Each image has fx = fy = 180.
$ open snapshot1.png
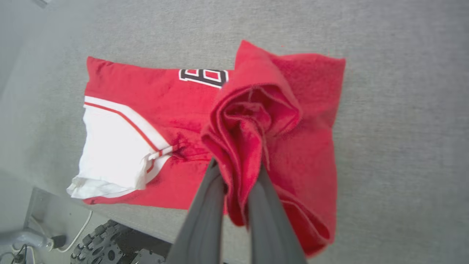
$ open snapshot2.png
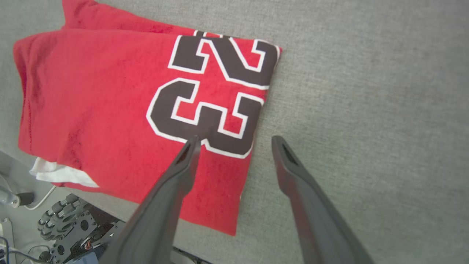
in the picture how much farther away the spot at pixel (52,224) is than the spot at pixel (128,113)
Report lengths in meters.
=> 0.242 metres
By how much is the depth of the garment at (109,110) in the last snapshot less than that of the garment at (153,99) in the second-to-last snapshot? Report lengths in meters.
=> 0.073 metres
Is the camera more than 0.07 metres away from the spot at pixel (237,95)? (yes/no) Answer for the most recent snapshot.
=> Yes
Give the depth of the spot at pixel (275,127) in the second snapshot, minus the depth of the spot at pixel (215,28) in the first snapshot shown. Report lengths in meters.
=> -0.082 metres
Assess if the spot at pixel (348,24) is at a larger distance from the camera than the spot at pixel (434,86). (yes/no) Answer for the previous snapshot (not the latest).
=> Yes
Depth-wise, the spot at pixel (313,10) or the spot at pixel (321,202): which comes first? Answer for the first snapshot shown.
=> The spot at pixel (321,202)
